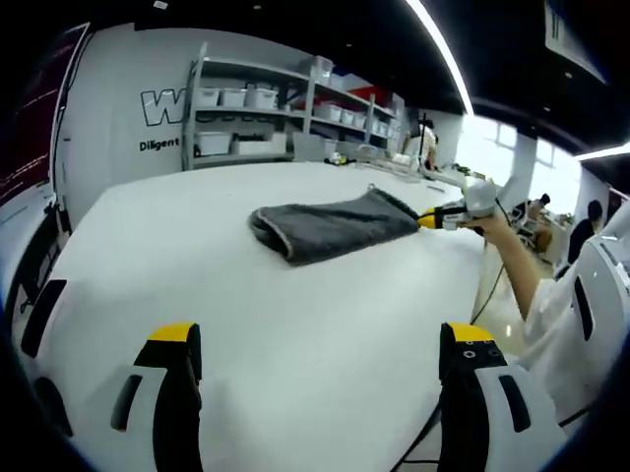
[request] Estimate how far from the lens the surface at (348, 103) is. Measure in cm. Answer in JSON.
[reply] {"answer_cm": 352.2}
[request] Give the pixel coordinates of the folded grey towel. Answer in JSON.
[reply] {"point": [330, 228]}
[request] Find the white table. Give the pixel, then the depth in cm. Answer in JSON.
[reply] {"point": [246, 324], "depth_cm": 17.9}
[request] Say the depth of the surface at (368, 175). Measure in cm. Answer in JSON.
[reply] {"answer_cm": 117.2}
